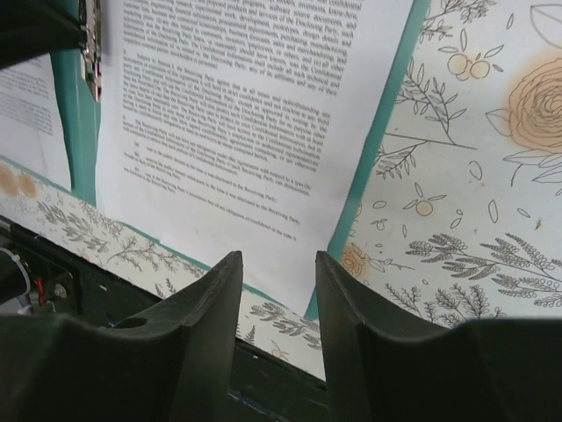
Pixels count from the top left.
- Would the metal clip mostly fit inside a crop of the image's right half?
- No.
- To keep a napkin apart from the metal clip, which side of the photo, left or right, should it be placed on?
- Right.
